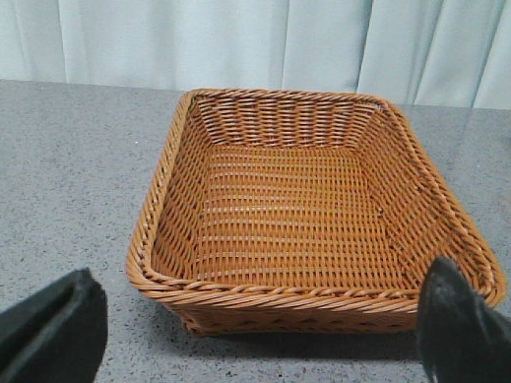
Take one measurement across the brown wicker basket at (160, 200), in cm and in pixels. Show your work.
Real span ≈ 24.3 cm
Edge pixels: (141, 212), (462, 209)
Span in pixels = √((462 − 141)² + (212 − 209)²) = 321 px
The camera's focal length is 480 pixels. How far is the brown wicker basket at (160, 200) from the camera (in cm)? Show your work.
Depth = focal length × real span ÷ span in pixels = 480 × 24.3 ÷ 321 = 36.3 cm
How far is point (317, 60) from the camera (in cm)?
71.5
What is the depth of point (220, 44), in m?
0.703
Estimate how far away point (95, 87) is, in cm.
71.1
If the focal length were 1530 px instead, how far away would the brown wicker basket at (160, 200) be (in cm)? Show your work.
Depth = focal length × real span ÷ span in pixels = 1530 × 24.3 ÷ 321 = 115.8 cm
